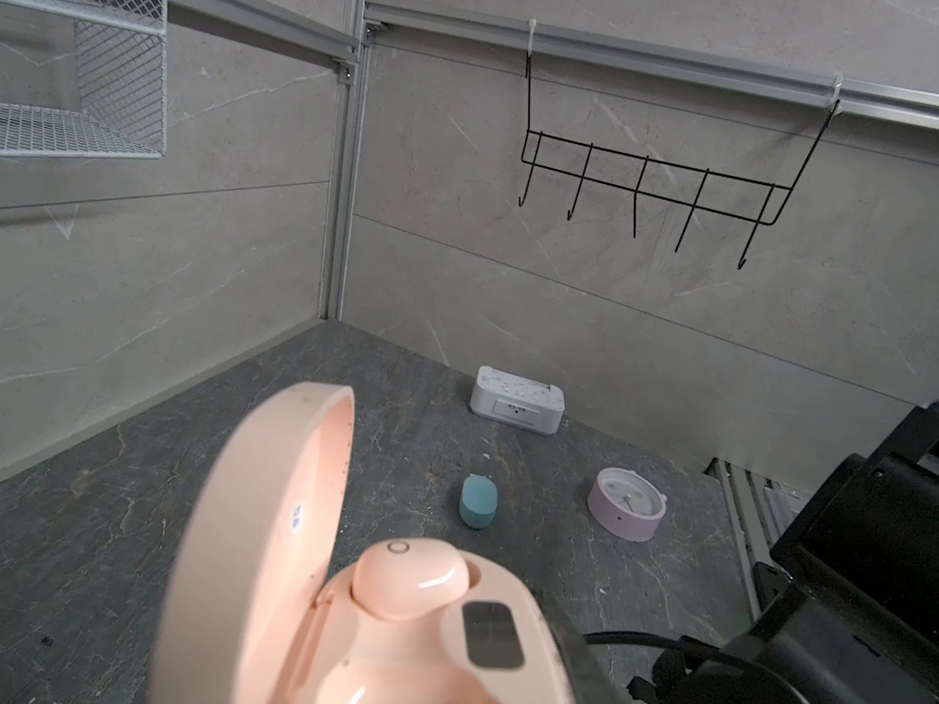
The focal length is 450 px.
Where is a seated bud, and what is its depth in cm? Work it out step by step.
Location: (408, 579)
Edge pixels: (349, 588), (468, 568)
Size in pixels = √((468 - 349)² + (588 - 568)²) = 121 px
Real size ≈ 2.1 cm
Distance from the camera = focal length × real size / size in pixels = 450 × 2.1 / 121 = 7.8 cm
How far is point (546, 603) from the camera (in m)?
0.081
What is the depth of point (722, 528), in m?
0.595
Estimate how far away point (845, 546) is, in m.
0.173
